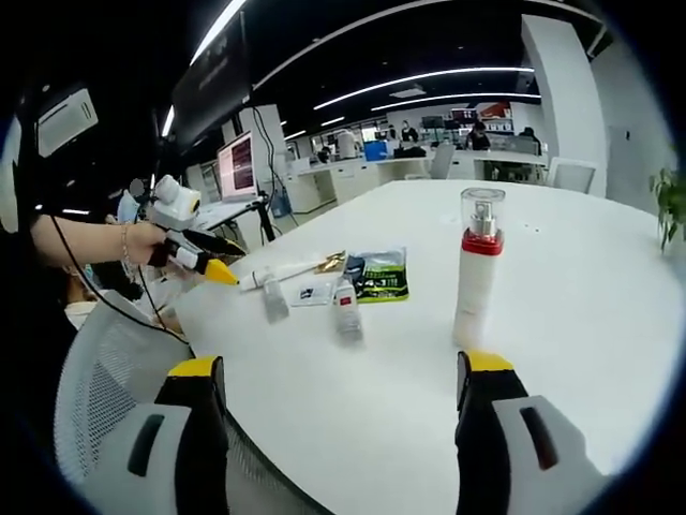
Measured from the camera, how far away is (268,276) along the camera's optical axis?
17.09 inches

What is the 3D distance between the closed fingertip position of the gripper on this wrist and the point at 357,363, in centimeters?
13.1

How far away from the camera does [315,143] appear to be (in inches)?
210.65

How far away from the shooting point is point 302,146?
5.39 metres

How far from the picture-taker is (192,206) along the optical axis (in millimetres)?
294

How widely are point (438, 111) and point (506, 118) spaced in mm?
1912

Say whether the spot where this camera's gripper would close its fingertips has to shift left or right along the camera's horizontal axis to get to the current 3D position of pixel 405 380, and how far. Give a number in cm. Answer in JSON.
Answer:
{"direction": "right", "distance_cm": 5.7}

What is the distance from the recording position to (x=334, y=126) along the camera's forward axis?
17.204 feet

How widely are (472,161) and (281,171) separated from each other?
3130 mm

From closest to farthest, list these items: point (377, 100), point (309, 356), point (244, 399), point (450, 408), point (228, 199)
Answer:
point (450, 408) → point (244, 399) → point (309, 356) → point (228, 199) → point (377, 100)

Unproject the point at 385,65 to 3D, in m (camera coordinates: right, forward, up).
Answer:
(0.892, 3.206, 3.775)

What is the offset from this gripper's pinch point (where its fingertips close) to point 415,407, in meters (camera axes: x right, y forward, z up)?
(0.060, 0.045, -0.086)

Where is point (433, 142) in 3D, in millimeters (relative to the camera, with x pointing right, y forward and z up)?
(2359, 4841, 2916)

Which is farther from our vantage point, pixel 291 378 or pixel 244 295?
pixel 244 295

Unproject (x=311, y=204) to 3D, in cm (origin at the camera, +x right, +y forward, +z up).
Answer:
(-50.6, 391.1, 94.2)

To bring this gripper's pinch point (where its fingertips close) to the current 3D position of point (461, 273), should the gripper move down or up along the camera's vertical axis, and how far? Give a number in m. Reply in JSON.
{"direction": "up", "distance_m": 0.041}

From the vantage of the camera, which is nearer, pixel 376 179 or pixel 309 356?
pixel 309 356

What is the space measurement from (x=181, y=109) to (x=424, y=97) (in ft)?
20.51

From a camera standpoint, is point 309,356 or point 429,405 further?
point 309,356

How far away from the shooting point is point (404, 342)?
0.25 m

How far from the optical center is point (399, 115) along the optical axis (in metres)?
5.12

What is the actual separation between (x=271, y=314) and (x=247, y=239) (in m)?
2.02

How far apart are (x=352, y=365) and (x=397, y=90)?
663.8cm

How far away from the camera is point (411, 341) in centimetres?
24.9

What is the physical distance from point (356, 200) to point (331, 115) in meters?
5.43

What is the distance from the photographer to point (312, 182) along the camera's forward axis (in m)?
3.83

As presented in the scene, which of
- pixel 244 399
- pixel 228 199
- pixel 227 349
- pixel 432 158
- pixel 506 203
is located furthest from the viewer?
pixel 432 158
